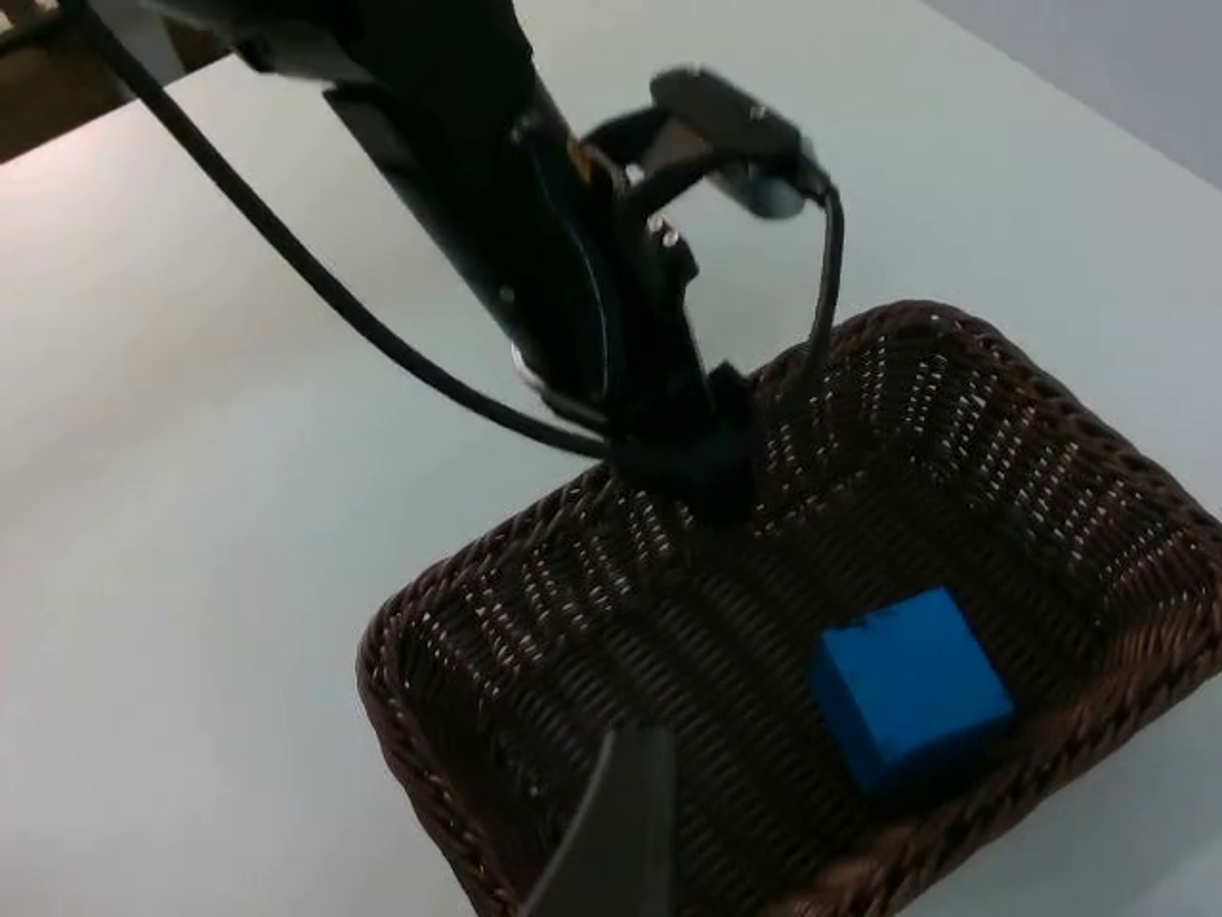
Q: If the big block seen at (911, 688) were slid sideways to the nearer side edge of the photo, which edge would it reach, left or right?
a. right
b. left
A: a. right
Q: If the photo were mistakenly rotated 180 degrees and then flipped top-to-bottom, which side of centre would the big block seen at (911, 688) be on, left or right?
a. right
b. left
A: b. left
